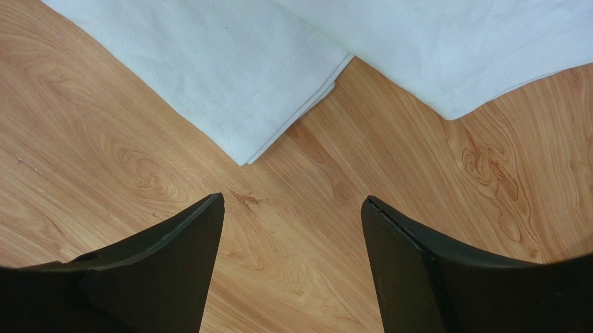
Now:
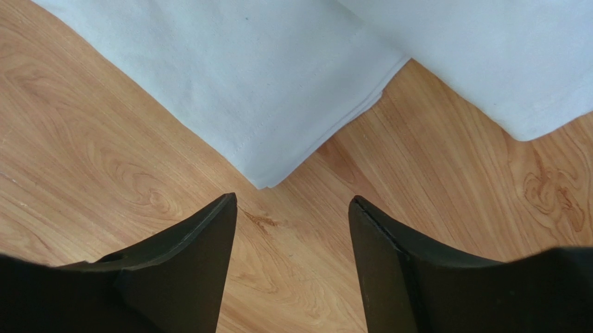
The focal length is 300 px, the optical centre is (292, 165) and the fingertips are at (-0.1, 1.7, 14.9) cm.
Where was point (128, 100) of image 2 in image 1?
[134, 96]
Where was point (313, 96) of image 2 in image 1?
[280, 86]
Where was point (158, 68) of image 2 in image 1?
[158, 67]
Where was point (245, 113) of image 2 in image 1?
[227, 102]
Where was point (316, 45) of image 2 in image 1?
[279, 46]
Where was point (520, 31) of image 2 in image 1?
[432, 32]
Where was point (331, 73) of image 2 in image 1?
[292, 67]
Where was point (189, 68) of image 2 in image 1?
[182, 66]
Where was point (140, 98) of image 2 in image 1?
[144, 94]
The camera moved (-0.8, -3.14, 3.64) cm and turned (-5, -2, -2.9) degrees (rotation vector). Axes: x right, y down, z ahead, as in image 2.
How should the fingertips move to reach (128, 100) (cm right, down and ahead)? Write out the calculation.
Match in image 1: (134, 96)
Lens distortion: small
Corrected for the turn = (134, 96) rotated by (5, 2, 2.9) degrees = (148, 61)
Shift in y = 61 - 100 = -39 px
Pixels from centre = 61 - 165 = -104 px
Depth = (focal length × move down - pixels from centre × move ahead) / shift = (300 × (-3.14) - (-104) × 3.64) / (-39) = (-942 - (-378.56)) / (-39) = -563.44 / (-39) = 14.4 cm
Right of the camera ≈ -8.0 cm
Down from the camera ≈ -3.2 cm
From the fingertips = (right, down, depth) - fingertips = (-8.0, -3.2, 14.4) - (-0.1, 1.7, 14.9) = (-7.9, -4.9, -0.5) cm
If I closed now, would that point be between the fingertips? no
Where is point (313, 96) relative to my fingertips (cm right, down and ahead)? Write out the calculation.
Match in image 1: (280, 86)
Lens distortion: small
Corrected for the turn = (280, 86) rotated by (5, 2, 2.9) degrees = (295, 57)
Shift in y = 57 - 96 = -39 px
Pixels from centre = 57 - 165 = -108 px
Depth = (focal length × move down - pixels from centre × move ahead) / shift = (300 × (-3.14) - (-108) × 3.64) / (-39) = (-942 - (-393.12)) / (-39) = -548.88 / (-39) = 14.1 cm
Right of the camera = (x - centre x) × depth / focal length = (313 - 292) × 14.1 / 300 = 1.0 cm
Down from the camera = (y - centre y) × depth / focal length = (96 - 165) × 14.1 / 300 = -3.2 cm
From the fingertips = (right, down, depth) - fingertips = (1.0, -3.2, 14.1) - (-0.1, 1.7, 14.9) = (1.1, -4.9, -0.8) cm
If I closed now, would that point be between the fingertips? no
